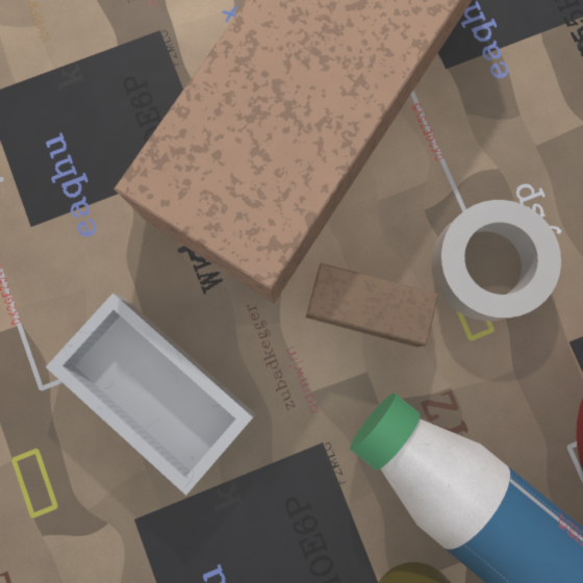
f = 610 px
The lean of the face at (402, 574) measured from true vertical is 0°.
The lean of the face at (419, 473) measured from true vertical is 67°.
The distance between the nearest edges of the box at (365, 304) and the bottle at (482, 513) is 2.3cm.
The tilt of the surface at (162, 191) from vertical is 90°.
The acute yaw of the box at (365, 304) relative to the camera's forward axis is 76°.
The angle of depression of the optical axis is 83°.
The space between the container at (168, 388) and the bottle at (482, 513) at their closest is 4.2cm.
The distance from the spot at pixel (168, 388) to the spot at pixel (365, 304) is 9.5cm.
